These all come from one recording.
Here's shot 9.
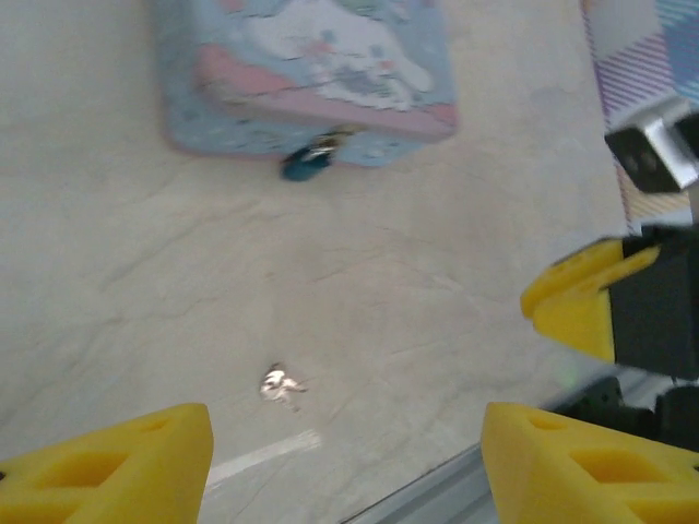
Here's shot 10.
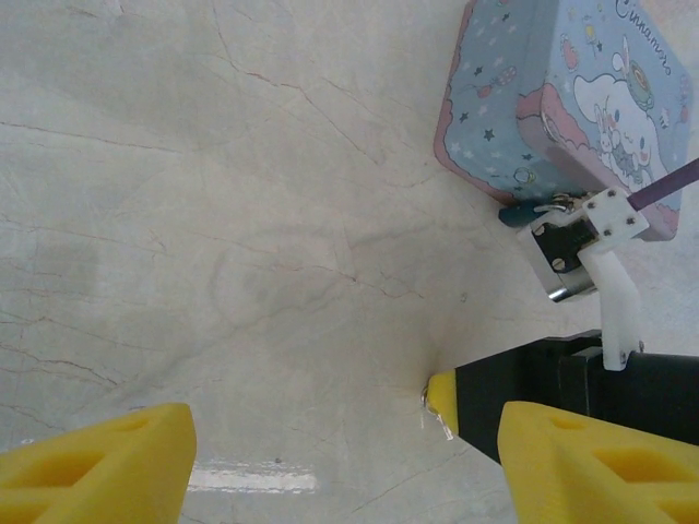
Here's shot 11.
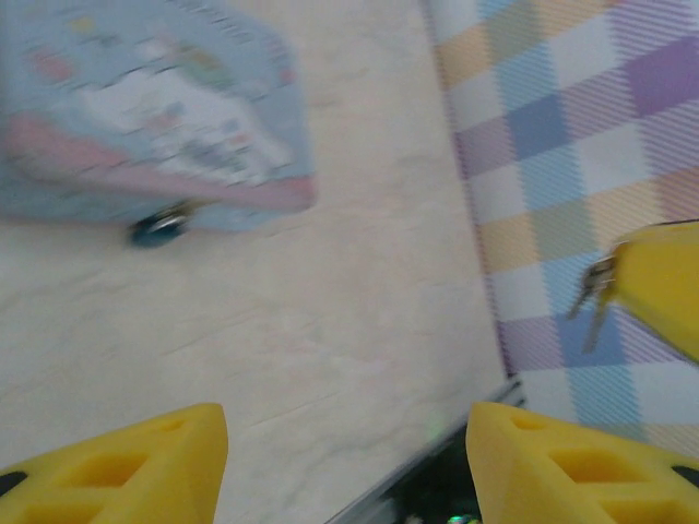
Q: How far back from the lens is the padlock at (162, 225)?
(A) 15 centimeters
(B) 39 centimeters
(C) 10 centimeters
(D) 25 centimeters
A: (D) 25 centimeters
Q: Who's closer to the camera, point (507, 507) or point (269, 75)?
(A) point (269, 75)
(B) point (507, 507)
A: (B) point (507, 507)
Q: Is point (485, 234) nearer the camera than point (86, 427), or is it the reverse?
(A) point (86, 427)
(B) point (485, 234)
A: (A) point (86, 427)
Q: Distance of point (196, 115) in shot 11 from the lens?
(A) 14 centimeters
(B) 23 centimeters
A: (B) 23 centimeters
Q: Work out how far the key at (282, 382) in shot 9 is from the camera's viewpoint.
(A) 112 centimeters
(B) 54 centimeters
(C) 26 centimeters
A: (C) 26 centimeters
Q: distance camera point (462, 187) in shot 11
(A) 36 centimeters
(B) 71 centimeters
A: (B) 71 centimeters
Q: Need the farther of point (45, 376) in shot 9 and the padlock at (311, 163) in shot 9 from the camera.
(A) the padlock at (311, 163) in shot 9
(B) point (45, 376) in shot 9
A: (A) the padlock at (311, 163) in shot 9
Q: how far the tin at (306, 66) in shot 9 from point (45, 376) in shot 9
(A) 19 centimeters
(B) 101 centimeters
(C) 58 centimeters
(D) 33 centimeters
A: (A) 19 centimeters
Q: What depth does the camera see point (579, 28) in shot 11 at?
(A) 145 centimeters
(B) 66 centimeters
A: (B) 66 centimeters
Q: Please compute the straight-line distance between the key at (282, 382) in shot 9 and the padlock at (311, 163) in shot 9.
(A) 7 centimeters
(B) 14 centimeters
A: (B) 14 centimeters
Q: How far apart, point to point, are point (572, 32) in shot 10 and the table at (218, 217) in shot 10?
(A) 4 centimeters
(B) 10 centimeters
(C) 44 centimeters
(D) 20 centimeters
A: (D) 20 centimeters
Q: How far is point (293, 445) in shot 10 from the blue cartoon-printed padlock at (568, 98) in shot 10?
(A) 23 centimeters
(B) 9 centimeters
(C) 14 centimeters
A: (A) 23 centimeters
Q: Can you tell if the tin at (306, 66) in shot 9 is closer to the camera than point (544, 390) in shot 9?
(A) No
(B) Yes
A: (B) Yes
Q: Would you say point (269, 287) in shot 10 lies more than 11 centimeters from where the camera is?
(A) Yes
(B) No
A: (A) Yes
